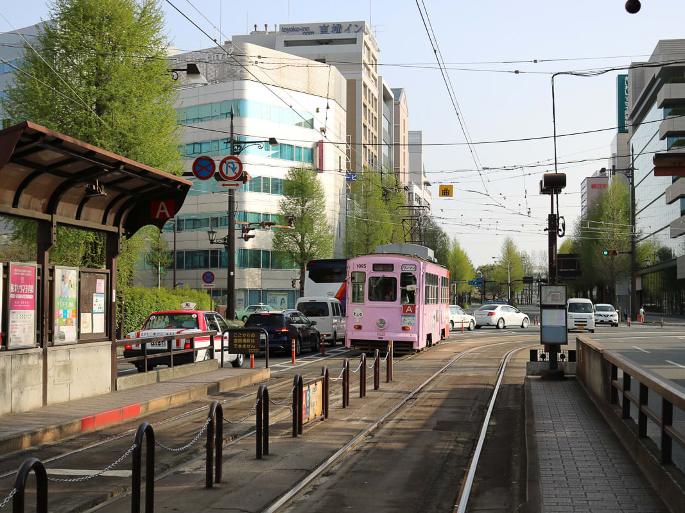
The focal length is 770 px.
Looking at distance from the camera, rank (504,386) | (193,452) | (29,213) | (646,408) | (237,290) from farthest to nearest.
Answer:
1. (237,290)
2. (504,386)
3. (29,213)
4. (193,452)
5. (646,408)

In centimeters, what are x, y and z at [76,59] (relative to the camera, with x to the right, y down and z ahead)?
(-1001, -744, 2877)

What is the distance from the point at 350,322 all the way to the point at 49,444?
54.3ft

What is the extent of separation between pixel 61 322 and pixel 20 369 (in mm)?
1506

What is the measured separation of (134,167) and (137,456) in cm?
771

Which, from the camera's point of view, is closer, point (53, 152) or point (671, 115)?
point (53, 152)

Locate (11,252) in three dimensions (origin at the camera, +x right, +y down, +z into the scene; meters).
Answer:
(-23.20, -0.25, 53.54)

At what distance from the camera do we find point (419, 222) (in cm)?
7474

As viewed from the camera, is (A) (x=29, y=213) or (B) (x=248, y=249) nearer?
(A) (x=29, y=213)

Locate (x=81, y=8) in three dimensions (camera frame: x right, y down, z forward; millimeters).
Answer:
(-9741, -9297, 28533)

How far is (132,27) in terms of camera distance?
95.0 feet

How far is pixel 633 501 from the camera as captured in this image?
6845mm

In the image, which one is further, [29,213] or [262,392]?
[29,213]

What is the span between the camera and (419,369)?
2239cm

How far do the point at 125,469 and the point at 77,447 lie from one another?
5.03 ft

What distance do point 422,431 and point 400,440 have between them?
0.97 m

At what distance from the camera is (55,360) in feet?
42.6

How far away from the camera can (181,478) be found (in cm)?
848

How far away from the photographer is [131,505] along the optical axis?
619cm

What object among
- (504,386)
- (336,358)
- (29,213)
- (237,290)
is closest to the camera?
(29,213)

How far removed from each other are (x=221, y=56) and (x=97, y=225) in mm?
52990

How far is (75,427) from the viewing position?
1114 centimetres

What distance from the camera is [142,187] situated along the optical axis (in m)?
14.7
